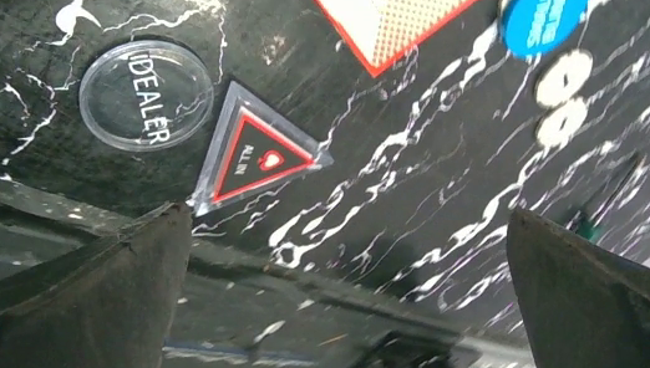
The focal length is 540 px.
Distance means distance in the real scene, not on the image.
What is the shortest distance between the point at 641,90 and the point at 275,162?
0.272 meters

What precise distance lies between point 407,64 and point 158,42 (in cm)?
11.7

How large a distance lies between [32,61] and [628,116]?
1.231 ft

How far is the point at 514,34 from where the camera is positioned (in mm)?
259

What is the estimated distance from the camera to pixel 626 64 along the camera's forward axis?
0.332 metres

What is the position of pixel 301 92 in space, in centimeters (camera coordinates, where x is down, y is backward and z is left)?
(-4.2, -24.6, 1.0)

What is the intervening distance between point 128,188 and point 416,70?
147 mm

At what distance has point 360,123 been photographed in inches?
10.83

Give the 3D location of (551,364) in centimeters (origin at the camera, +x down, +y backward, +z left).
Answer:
(4.0, -11.7, -5.0)

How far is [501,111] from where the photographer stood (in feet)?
1.033

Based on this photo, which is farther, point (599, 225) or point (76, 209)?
point (599, 225)

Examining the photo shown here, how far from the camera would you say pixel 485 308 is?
0.537 meters

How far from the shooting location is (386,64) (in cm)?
22.4

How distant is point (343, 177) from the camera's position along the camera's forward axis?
0.301 metres

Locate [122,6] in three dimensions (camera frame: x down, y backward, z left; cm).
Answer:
(-6.2, -18.7, 7.0)

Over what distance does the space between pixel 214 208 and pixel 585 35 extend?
22.6cm

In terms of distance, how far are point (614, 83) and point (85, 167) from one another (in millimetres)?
318

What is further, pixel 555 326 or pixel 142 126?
pixel 142 126

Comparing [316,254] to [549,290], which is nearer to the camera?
[549,290]

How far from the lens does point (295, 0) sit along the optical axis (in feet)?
0.691

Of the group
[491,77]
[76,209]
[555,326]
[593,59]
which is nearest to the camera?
[555,326]

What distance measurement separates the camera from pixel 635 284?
0.090 metres

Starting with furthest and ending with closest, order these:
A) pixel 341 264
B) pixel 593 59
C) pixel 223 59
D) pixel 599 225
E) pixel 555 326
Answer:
1. pixel 599 225
2. pixel 341 264
3. pixel 593 59
4. pixel 223 59
5. pixel 555 326
